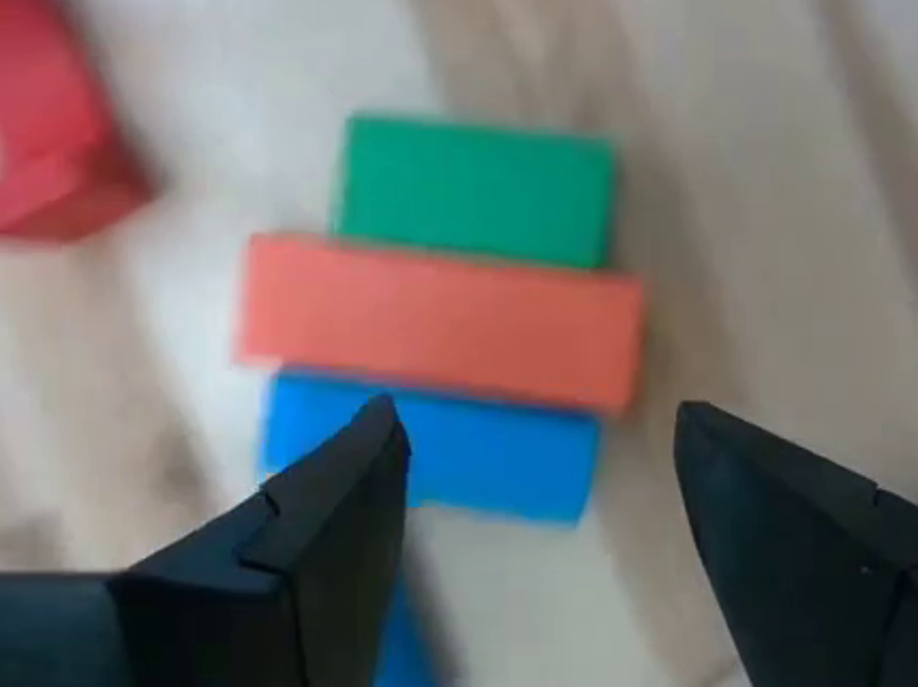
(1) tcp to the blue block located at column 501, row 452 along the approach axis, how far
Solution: The blue block located at column 501, row 452: 4.0 centimeters.
